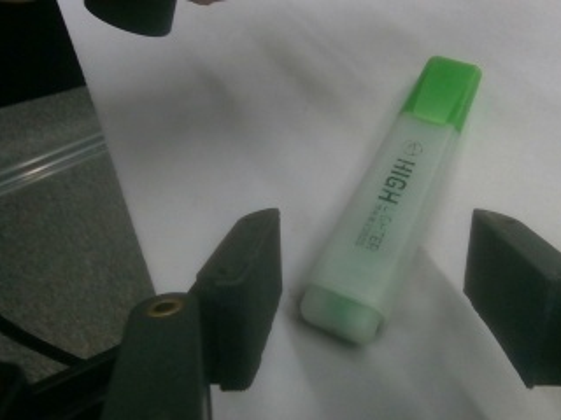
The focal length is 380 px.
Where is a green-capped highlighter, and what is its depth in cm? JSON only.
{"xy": [360, 270], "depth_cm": 10.2}
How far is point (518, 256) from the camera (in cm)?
7.4
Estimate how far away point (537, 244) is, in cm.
7.6
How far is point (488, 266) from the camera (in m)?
0.084
